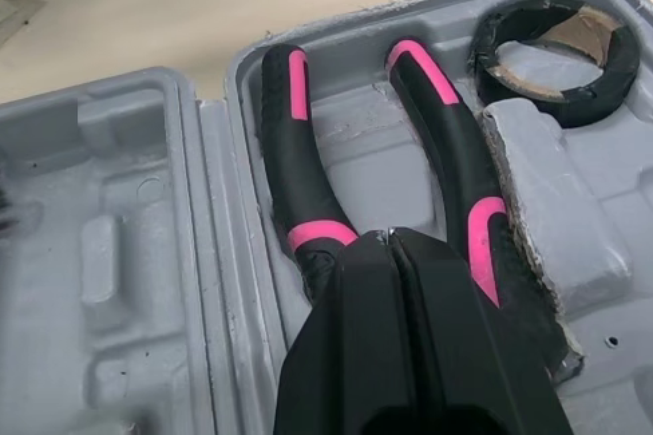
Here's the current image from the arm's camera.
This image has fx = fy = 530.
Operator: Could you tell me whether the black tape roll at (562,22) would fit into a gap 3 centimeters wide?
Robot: No
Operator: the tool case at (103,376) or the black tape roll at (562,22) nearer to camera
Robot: The tool case
